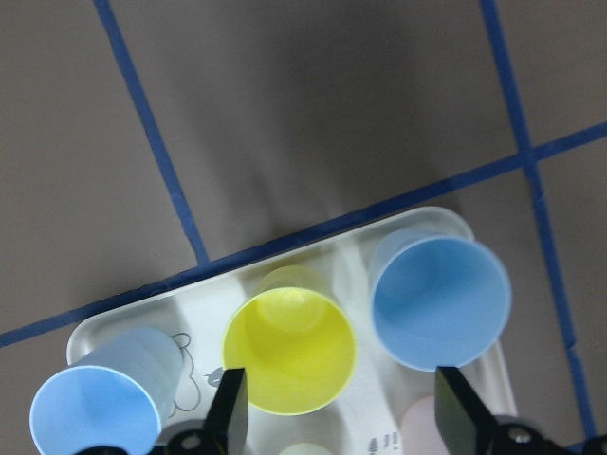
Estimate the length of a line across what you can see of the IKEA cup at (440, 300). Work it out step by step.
Actual size ~ 8.8 cm
Endpoints: (372, 300), (510, 300)
Apparent size = 510 - 372 = 138 px
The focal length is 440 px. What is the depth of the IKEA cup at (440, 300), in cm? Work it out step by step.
Distance = focal length * actual size / apparent size = 440 * 8.8 / 138 = 28.1 cm
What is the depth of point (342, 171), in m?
0.311
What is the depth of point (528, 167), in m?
0.311
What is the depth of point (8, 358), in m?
0.336
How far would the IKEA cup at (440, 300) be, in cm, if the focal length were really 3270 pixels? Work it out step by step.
Distance = focal length * actual size / apparent size = 3270 * 8.8 / 138 = 208.5 cm
